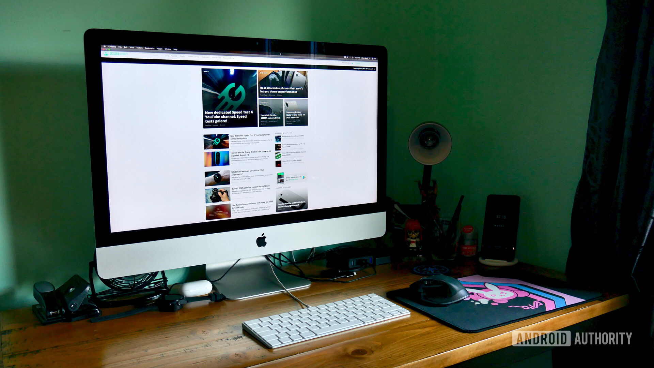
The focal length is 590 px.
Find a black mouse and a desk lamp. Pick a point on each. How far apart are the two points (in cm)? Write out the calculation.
Black mouse: at (438, 290), depth ≈ 115.9 cm
Desk lamp: at (430, 155), depth ≈ 149.5 cm
Gap across the image ≈ 28.4 cm
Depth gap = 149.5 - 115.9 = 33.6 cm
Total distance = sqrt(gap across the image^2 + depth gap^2) = sqrt(28.4^2 + 33.6^2) = 44.0 cm
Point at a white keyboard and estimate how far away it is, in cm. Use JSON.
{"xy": [322, 320], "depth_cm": 105.8}
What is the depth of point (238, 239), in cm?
120.3
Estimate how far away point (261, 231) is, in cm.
122.5
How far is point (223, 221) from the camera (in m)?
1.189
